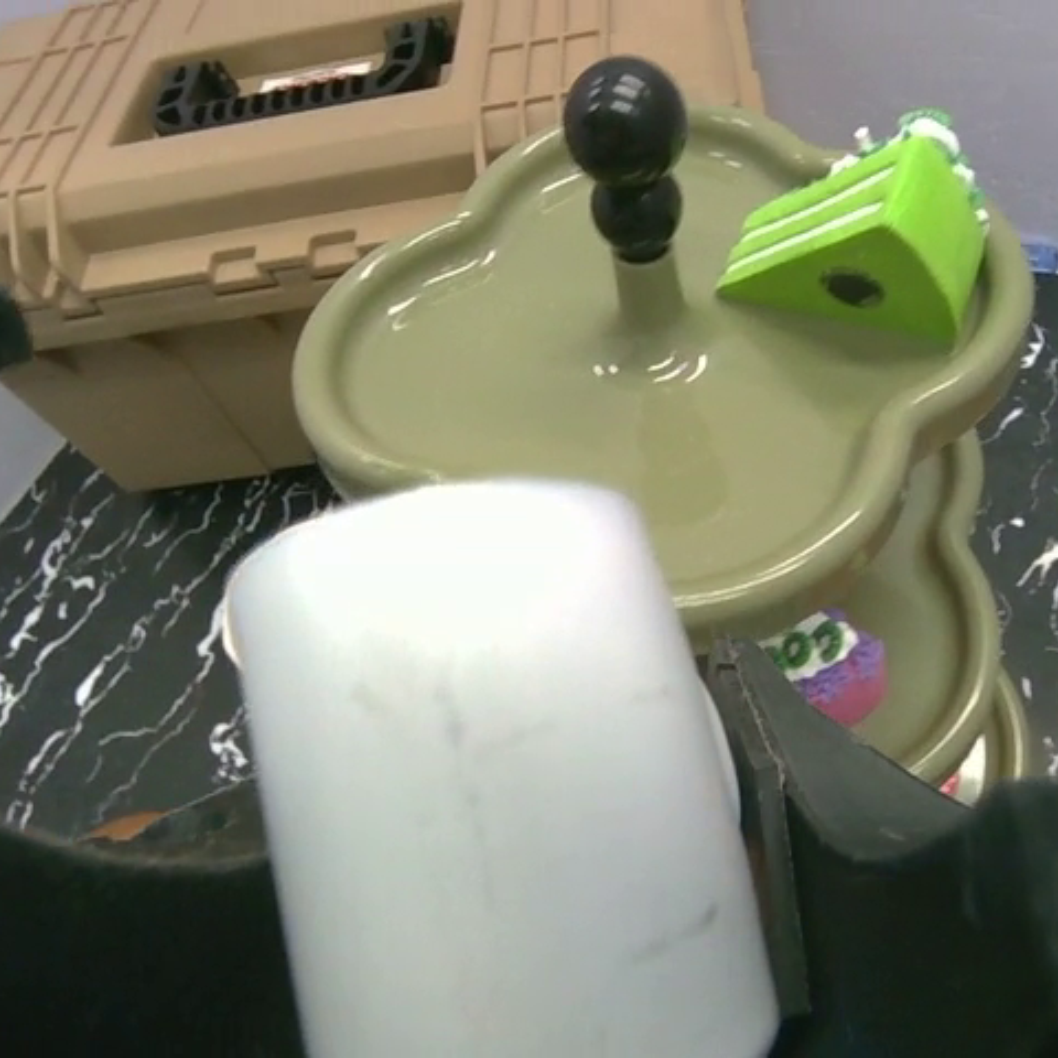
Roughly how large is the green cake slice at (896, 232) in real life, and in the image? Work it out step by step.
Actual span ≈ 6.3 cm
Edges: (763, 205), (981, 250)
Span in the image = √((981 − 763)² + (250 − 205)²) = 223 px
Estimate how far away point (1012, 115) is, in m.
0.56
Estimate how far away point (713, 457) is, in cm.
24.5
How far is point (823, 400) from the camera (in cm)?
25.3
